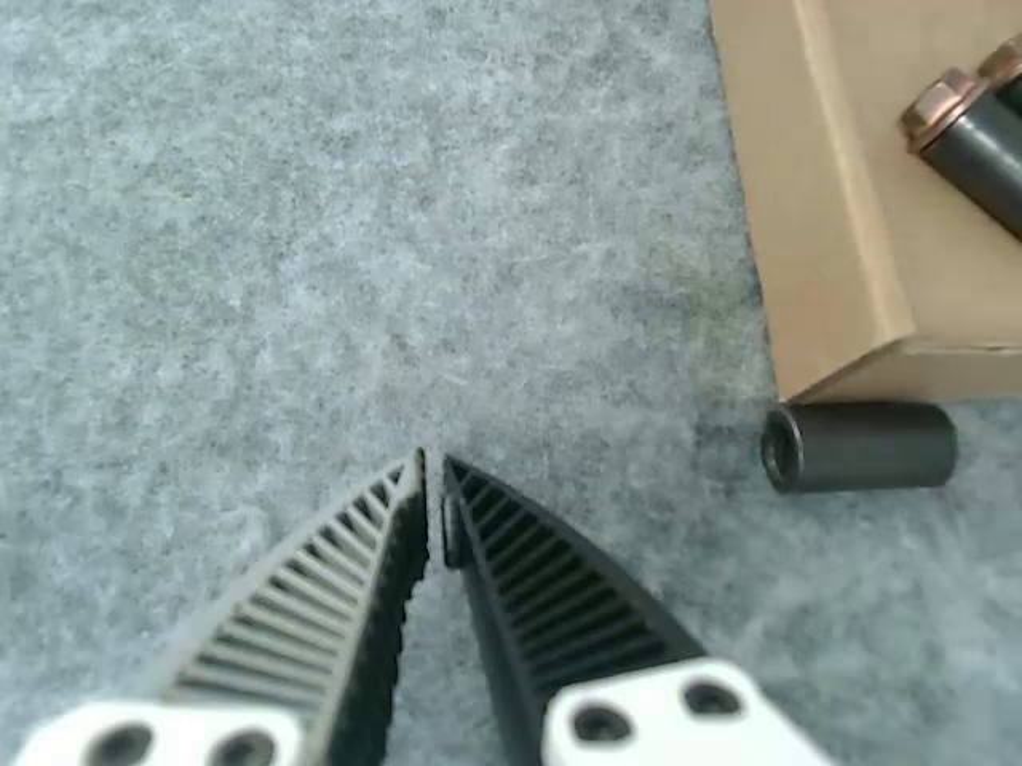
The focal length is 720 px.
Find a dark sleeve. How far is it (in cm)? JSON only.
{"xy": [859, 447], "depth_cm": 13.4}
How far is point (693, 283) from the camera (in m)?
0.155
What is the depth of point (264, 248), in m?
0.153
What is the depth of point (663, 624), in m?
0.088
